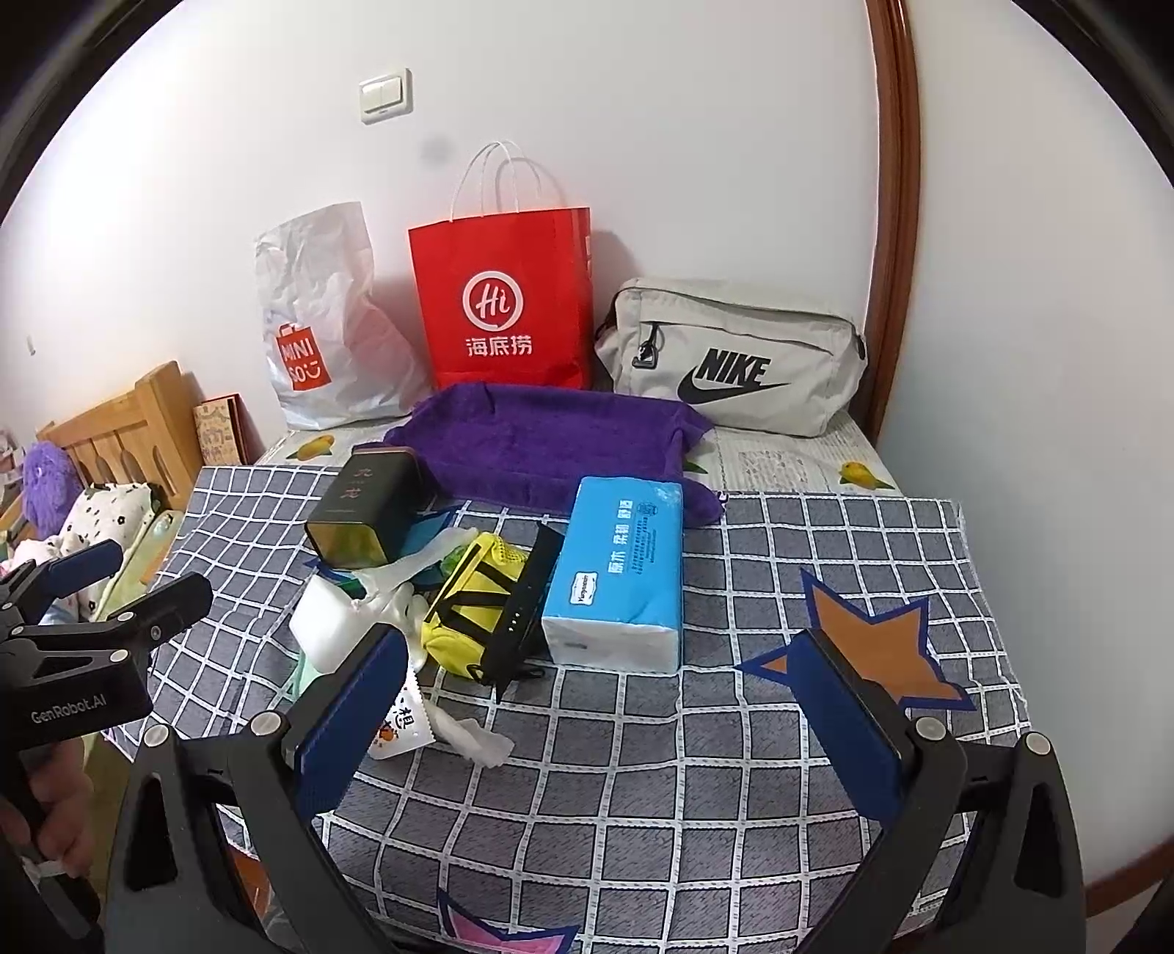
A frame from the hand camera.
Poking the yellow pouch seen at [462, 617] so it drifts away from the grey Nike pouch seen at [756, 359]: left or right side, as the camera sees it?
Answer: Right.
Compared with the blue tissue pack, is the grey Nike pouch seen at [756, 359] the object that calls for a narrower grip from the robot hand?
Answer: No.
Does the grey Nike pouch seen at [756, 359] fail to be nearer the lens than the yellow pouch seen at [462, 617]?
Answer: Yes.
Sweeping upward from the bottom border of the picture, would the blue tissue pack be reached after the grey Nike pouch seen at [756, 359]?
Answer: No.
Would a rightward swipe starting at the grey Nike pouch seen at [756, 359], as seen by the camera, head toward the yellow pouch seen at [462, 617]?
Answer: No.
Lit by the same flash from equal distance, which of the grey Nike pouch seen at [756, 359] or the blue tissue pack would block less of the light?
Answer: The blue tissue pack.
